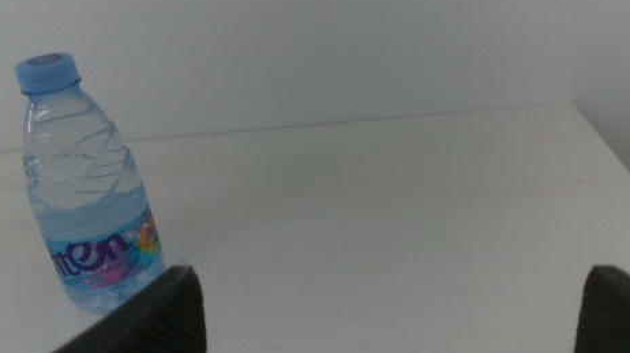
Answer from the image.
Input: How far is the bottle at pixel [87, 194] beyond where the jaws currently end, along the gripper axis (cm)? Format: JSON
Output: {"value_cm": 23.2}
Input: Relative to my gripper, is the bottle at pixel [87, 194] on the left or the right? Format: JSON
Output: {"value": "left"}
